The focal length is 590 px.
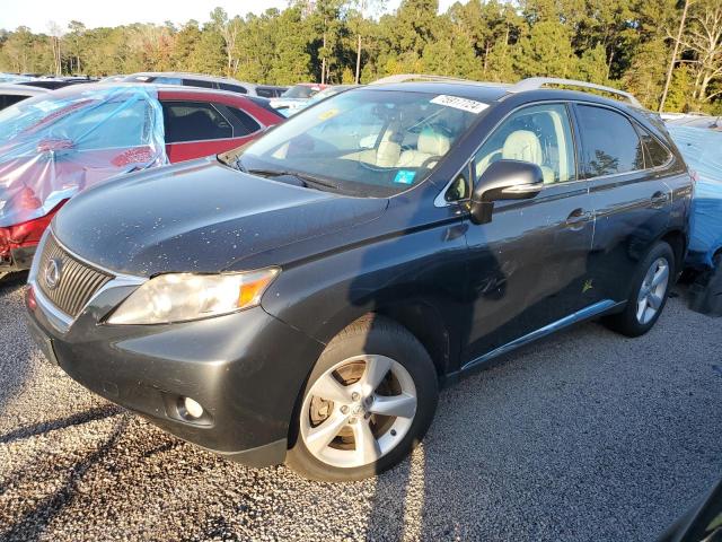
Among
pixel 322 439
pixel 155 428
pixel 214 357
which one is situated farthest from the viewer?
pixel 155 428

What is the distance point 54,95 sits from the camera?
579 centimetres

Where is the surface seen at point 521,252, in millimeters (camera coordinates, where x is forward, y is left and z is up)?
(3062, -828, 96)

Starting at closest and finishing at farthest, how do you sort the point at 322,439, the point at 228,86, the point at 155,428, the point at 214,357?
the point at 214,357 < the point at 322,439 < the point at 155,428 < the point at 228,86

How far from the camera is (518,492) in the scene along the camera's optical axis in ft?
8.80

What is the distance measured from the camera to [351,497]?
2.57 m

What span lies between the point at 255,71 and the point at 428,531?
58567mm

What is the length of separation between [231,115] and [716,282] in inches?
197

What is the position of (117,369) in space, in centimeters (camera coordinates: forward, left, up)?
(221, 90, -37)

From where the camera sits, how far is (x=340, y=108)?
3.76m

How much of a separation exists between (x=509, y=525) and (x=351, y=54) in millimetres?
58428

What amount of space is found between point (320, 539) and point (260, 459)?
0.40 m

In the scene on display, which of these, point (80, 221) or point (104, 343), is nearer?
point (104, 343)

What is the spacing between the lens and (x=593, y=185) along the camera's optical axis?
3613 mm

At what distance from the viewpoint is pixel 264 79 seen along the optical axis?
56.1 metres

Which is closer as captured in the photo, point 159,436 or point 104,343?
point 104,343

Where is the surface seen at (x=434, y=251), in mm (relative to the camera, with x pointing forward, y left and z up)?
(2658, -330, 88)

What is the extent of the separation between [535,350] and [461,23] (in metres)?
53.8

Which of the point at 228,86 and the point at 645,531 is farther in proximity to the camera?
the point at 228,86

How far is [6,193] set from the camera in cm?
442

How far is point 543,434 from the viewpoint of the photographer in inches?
124

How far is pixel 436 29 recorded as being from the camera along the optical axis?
5309cm

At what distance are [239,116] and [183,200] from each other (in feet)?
11.8
